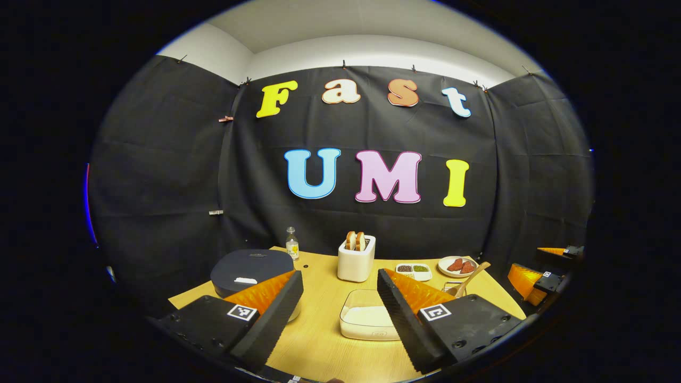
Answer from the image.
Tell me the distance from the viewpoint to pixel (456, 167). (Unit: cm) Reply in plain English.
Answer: Looking through the camera, pixel (456, 167) is about 76.3 cm away.
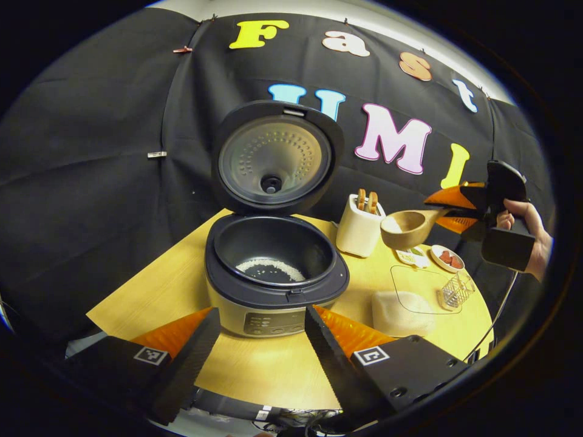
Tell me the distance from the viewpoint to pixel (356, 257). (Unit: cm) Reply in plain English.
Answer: Looking through the camera, pixel (356, 257) is about 60.2 cm away.
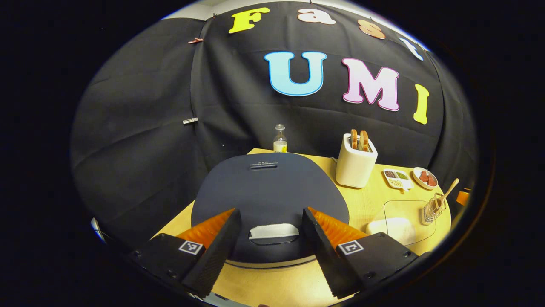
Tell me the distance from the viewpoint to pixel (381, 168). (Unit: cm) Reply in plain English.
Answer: Looking through the camera, pixel (381, 168) is about 53.2 cm away.
